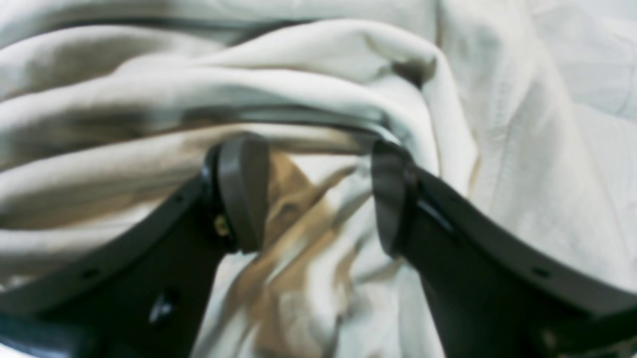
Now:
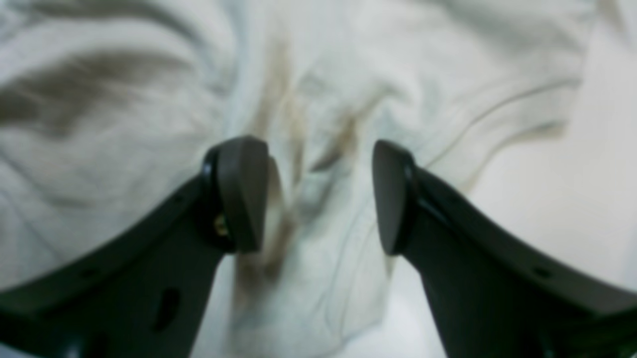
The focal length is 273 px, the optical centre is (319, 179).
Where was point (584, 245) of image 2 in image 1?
hidden
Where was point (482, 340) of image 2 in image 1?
on the gripper
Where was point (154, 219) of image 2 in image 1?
on the gripper
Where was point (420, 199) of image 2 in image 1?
on the gripper
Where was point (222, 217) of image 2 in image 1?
on the gripper
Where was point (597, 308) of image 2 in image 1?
on the gripper
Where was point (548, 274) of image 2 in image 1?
on the gripper
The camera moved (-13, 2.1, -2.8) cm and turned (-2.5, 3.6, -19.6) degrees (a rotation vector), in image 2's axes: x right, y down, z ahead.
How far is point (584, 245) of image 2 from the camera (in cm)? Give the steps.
Match in image 1: hidden, so can't triangulate
Depth ≈ 16.1 cm
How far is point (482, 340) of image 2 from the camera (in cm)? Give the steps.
Match in image 1: it moves with the camera, so can't triangulate
Depth ≈ 6.1 cm
